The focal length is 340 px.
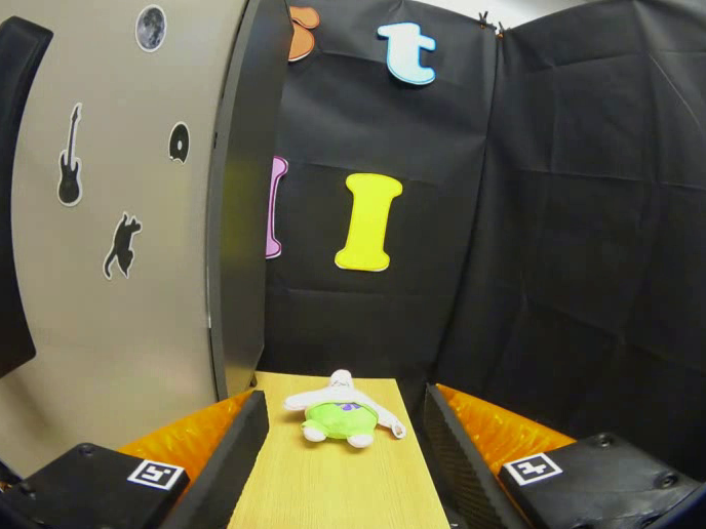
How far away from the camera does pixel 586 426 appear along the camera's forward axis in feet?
1.588

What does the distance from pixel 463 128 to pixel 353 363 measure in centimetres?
77.2

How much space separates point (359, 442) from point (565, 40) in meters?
1.114

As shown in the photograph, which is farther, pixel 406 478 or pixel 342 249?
pixel 342 249

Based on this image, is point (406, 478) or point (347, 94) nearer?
point (406, 478)

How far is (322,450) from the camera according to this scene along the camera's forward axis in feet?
1.734

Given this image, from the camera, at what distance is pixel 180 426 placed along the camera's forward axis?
98 mm

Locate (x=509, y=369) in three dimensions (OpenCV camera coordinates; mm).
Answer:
(381, 295, 706)

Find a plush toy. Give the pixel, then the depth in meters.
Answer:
[342, 420], 0.539 meters

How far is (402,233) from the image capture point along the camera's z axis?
791 millimetres

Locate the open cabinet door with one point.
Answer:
(134, 176)

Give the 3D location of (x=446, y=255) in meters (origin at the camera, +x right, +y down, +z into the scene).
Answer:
(0.240, -0.023, 0.817)

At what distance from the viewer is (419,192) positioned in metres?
0.766

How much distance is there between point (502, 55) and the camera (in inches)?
27.28

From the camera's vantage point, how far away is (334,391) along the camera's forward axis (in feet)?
2.051

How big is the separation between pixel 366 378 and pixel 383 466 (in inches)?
16.14

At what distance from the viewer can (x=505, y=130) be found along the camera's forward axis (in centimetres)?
72.6

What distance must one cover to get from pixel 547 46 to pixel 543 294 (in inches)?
27.98
